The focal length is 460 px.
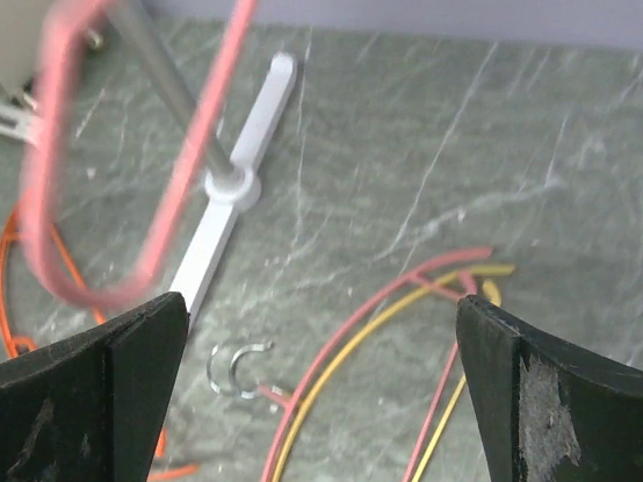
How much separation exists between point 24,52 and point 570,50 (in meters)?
0.649

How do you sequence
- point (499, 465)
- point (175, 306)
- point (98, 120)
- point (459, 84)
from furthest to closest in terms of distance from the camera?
point (98, 120)
point (459, 84)
point (175, 306)
point (499, 465)

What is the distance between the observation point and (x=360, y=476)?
1.263ft

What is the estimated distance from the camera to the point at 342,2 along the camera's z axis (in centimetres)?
58.8

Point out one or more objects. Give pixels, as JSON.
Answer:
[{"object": "pink hanger", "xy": [353, 321]}]

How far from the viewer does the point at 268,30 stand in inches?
24.70

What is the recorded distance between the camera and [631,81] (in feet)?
1.691

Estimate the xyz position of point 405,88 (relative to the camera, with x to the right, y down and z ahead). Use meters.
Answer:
(0.103, -0.185, 0.554)

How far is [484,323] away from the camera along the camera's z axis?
0.388 ft

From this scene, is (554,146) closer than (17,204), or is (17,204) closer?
(554,146)

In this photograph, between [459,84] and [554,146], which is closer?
[554,146]

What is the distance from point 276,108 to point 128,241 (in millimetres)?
228

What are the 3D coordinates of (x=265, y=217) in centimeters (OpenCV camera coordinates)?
(-6.1, -2.5, 50.5)

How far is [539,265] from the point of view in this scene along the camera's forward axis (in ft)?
1.446

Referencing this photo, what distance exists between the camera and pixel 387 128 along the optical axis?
0.533 meters

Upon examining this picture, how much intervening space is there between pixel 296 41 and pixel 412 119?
20.2cm

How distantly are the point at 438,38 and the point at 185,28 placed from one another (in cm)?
35.1

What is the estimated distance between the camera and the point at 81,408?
0.297 ft
